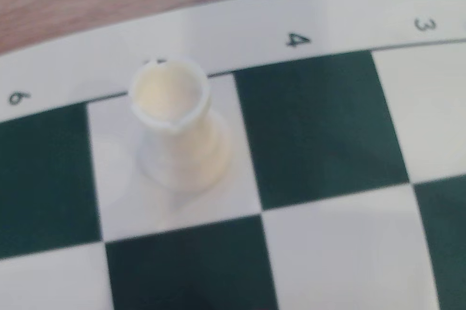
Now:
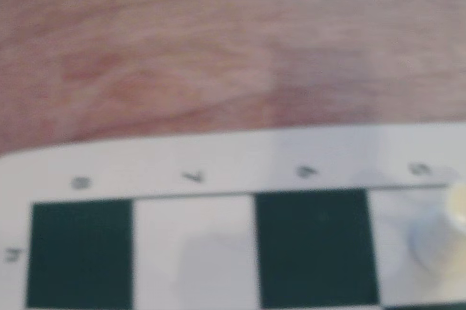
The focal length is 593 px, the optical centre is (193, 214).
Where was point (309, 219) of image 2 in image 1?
[20, 152]
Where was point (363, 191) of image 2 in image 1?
[82, 107]
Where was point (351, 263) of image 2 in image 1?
[70, 196]
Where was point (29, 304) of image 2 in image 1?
out of view
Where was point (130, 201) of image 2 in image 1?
out of view
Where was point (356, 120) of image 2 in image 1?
[80, 26]
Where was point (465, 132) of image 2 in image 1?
[225, 12]
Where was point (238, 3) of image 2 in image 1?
out of view
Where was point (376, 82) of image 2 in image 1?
out of view
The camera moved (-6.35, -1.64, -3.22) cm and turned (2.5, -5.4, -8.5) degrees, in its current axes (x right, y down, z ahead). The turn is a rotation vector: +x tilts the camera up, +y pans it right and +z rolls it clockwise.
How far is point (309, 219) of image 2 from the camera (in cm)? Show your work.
In image 1: (20, 152)
Lens distortion: too large to triangulate
Estimated depth ≈ 17.9 cm
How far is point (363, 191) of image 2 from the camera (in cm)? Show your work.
In image 1: (82, 107)
Lens distortion: too large to triangulate
Estimated depth ≈ 18.0 cm
